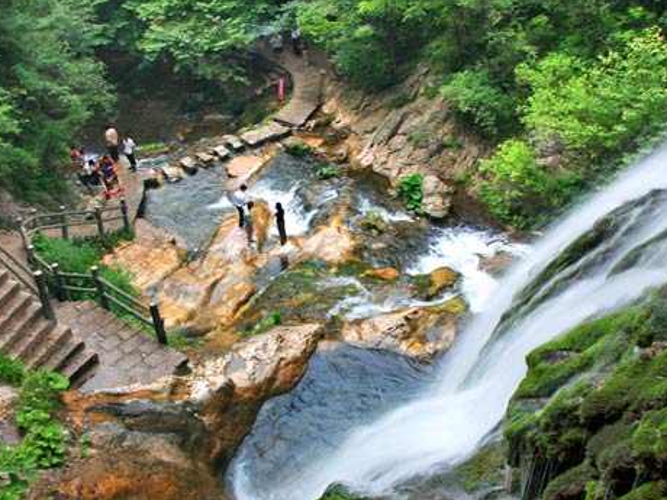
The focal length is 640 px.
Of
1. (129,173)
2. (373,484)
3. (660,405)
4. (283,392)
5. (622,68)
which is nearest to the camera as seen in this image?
(660,405)

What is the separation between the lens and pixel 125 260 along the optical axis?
53.8 ft

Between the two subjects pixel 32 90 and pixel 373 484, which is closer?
pixel 373 484

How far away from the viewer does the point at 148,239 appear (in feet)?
58.0

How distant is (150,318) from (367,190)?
9.30 metres

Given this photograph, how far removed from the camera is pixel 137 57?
28.8 m

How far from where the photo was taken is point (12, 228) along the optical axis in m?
16.1

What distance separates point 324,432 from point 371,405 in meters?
1.01

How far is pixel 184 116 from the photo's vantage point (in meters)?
27.9

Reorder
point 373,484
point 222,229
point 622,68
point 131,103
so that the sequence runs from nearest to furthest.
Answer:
1. point 373,484
2. point 622,68
3. point 222,229
4. point 131,103

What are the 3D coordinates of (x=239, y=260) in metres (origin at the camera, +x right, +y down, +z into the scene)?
(-2.39, 0.25, 16.22)

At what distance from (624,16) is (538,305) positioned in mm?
10682

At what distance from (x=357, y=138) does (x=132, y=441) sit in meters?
15.8

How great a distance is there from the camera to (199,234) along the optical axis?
18466mm

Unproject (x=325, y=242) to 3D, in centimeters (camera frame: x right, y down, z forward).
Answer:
(-22, -18, 1585)

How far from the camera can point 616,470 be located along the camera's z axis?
4803 millimetres

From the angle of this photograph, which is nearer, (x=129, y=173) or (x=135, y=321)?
(x=135, y=321)

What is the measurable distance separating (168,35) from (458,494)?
22.2 meters

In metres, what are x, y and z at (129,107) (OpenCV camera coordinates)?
(-9.21, -6.41, 28.53)

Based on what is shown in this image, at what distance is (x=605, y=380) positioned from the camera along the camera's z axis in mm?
5810

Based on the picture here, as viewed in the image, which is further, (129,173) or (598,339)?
(129,173)

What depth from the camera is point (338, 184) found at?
66.1ft

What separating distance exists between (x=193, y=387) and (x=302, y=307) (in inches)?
151
